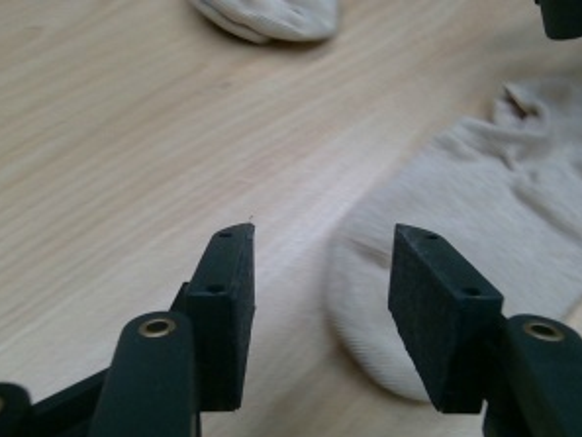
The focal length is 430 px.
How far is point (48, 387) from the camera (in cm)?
13.5
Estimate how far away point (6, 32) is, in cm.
24.2
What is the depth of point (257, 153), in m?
0.19
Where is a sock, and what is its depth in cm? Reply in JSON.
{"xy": [514, 196], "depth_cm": 17.1}
